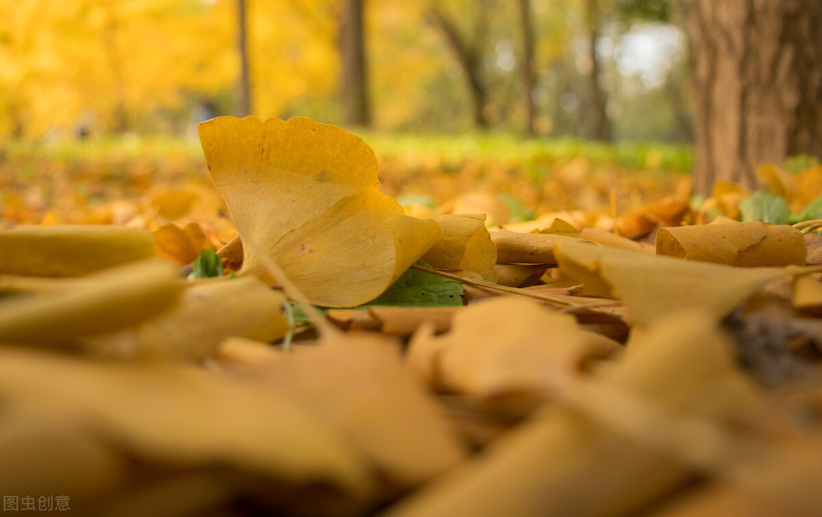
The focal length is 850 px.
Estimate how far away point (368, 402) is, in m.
0.168
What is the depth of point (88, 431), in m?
0.151
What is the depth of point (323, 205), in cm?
24.2
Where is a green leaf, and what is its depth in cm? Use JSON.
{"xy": [420, 291], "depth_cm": 25.7}
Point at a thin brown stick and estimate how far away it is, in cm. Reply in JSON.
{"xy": [508, 288], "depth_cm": 25.2}
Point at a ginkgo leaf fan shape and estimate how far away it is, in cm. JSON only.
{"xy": [313, 207], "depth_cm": 24.2}
